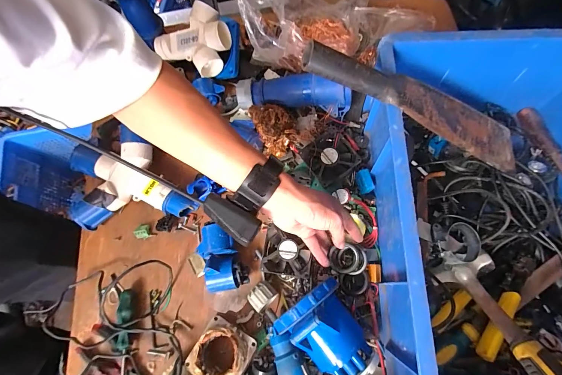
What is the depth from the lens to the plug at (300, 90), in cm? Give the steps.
Edge pixels: (236, 90), (350, 92)
True size parallel to the image plane ≈ 20.5 cm
Size in the image = √((350 - 236)² + (92 - 90)²) = 114 px
Focal length ≈ 290 px
Depth = focal length · true size / size in the image = 290 · 20.5 / 114 = 52.1 cm
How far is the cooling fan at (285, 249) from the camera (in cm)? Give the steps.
Edge pixels: (274, 227), (274, 275)
True size parallel to the image plane ≈ 7.8 cm
Size in the image = 275 - 227 = 48 px
Depth = focal length · true size / size in the image = 290 · 7.8 / 48 = 47.1 cm
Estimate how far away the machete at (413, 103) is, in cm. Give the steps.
Edge pixels: (306, 47), (514, 154)
True size parallel to the image plane ≈ 31.5 cm
Size in the image = √((514 - 306)² + (154 - 47)²) = 234 px
Depth = focal length · true size / size in the image = 290 · 31.5 / 234 = 39.0 cm
